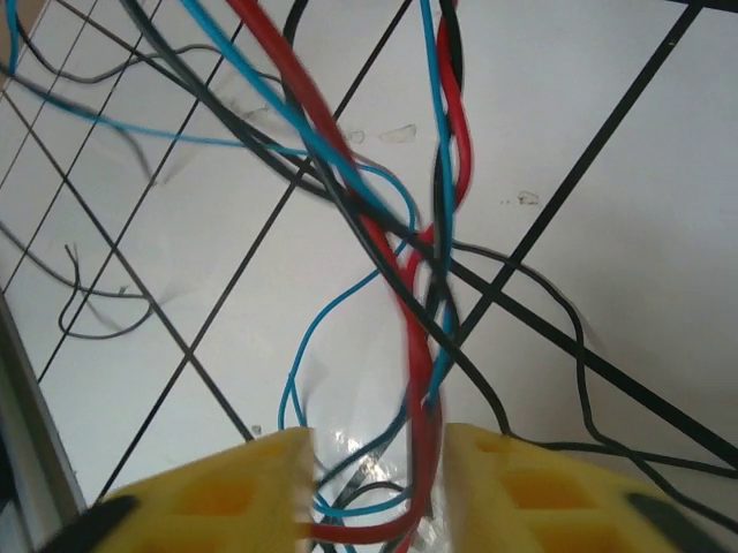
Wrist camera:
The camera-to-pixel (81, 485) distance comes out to 23.0 centimeters.
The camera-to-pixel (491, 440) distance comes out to 8.1 centimeters.
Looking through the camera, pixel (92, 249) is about 27.5 centimeters away.
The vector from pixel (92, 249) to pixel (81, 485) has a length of 13.3 centimeters.
